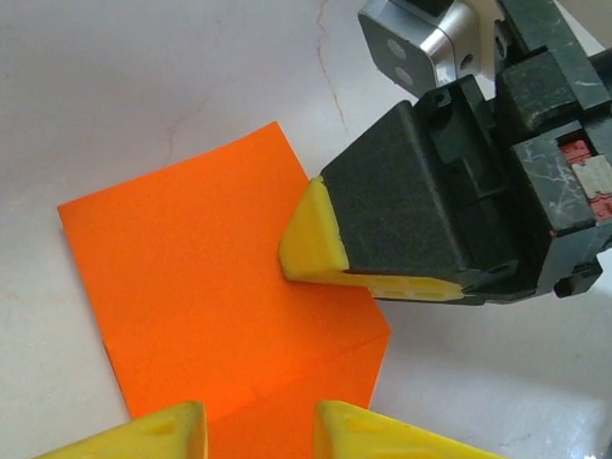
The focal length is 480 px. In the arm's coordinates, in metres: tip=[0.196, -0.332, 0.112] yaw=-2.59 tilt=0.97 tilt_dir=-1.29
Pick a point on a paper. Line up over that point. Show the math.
Paper: pixel (202, 273)
Where the gripper would land: (166, 457)
Offset right in the image ≈ 0.005 m
Offset up in the image ≈ 0.065 m
Image right, in the arm's axes = (cos(yaw), sin(yaw)) = (cos(-2.59), sin(-2.59)) = (-0.852, -0.524)
Image up, in the arm's axes = (-sin(yaw), cos(yaw)) = (0.524, -0.852)
Move = offset right × image right + offset up × image up = 0.005 × (-0.852, -0.524) + 0.065 × (0.524, -0.852) = (0.030, -0.058) m
New position = tip + move = (0.196, -0.332) + (0.030, -0.058) = (0.226, -0.390) m
Distance to move = √(0.030² + (-0.058)²) = 0.065 m
Already lined up (within 0.02 m)? 0.065 ≥ 0.02, so no
